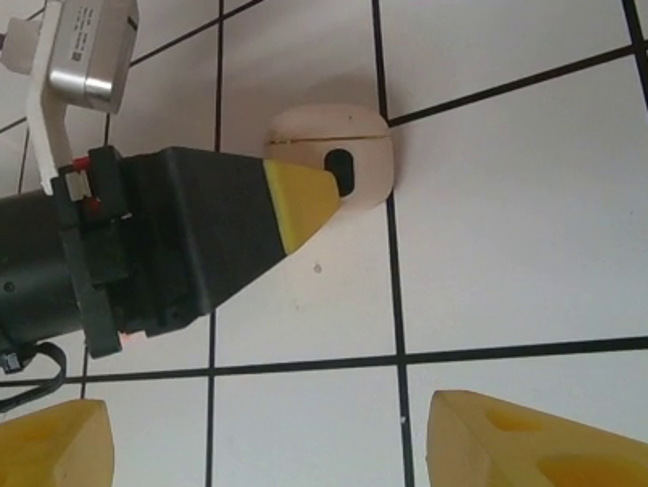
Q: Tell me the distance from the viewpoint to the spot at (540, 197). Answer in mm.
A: 239
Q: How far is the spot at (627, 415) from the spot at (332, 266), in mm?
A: 122
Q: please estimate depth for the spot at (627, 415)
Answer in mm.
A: 211
